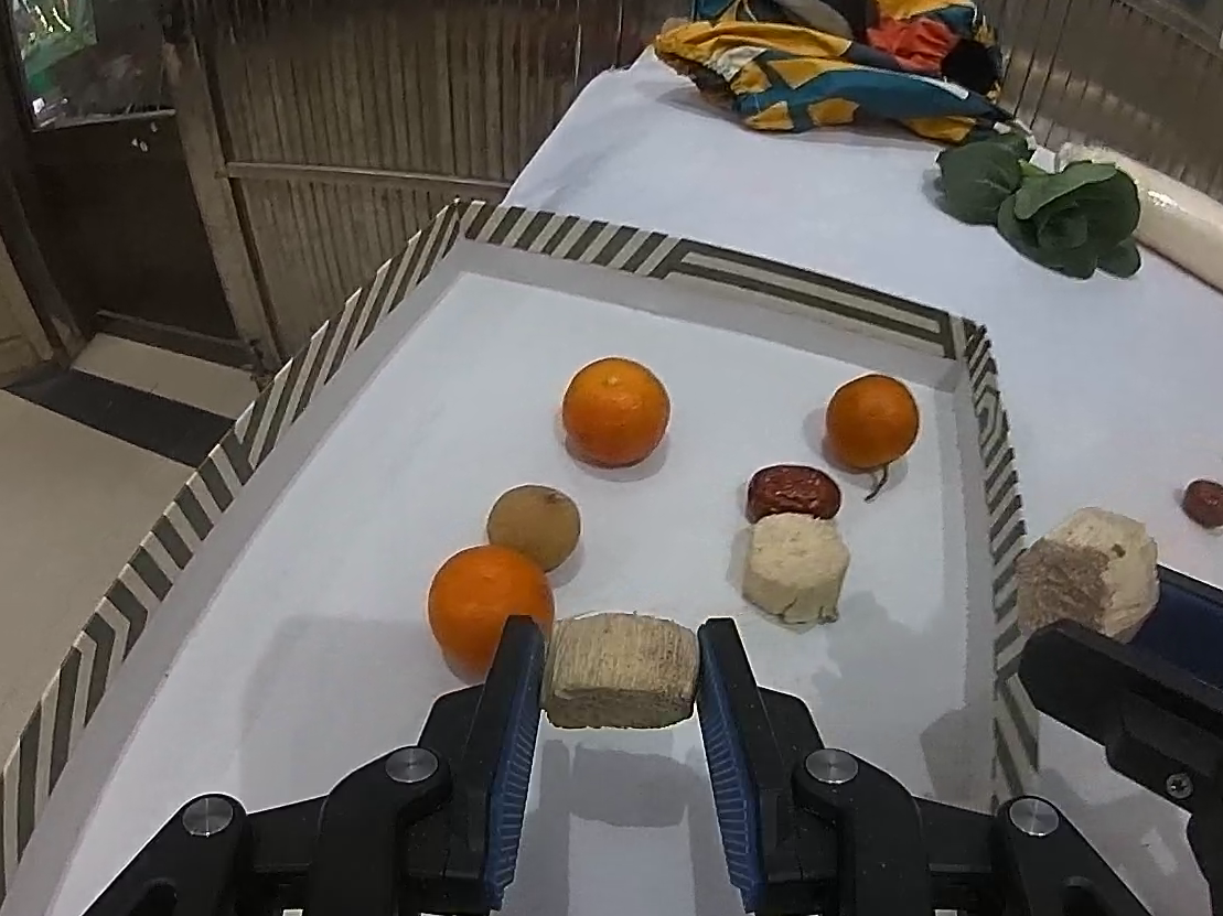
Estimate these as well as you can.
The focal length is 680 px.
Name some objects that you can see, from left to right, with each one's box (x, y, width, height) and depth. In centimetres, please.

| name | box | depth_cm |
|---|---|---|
| brown longan fruit | [486, 485, 95, 87] | 17.8 |
| dried red date | [747, 464, 94, 58] | 19.9 |
| green leafy vegetable | [938, 134, 203, 146] | 36.4 |

